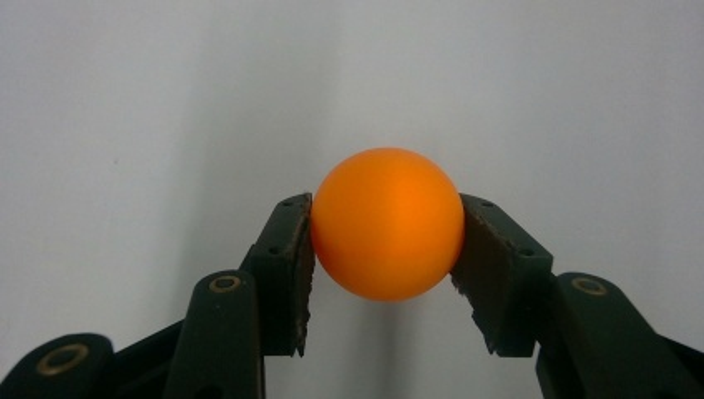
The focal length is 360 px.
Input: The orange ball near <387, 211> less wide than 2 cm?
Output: No.
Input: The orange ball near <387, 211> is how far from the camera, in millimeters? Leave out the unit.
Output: 74
